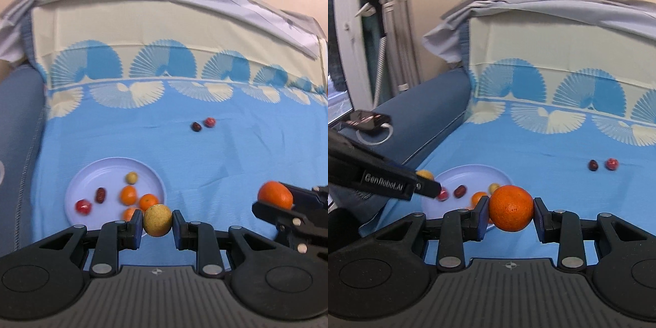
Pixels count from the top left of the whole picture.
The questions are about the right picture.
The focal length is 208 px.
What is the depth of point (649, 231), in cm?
32.8
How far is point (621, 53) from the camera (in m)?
0.61
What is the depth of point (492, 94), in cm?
79.1
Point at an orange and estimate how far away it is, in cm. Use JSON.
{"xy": [511, 207], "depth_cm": 12.8}
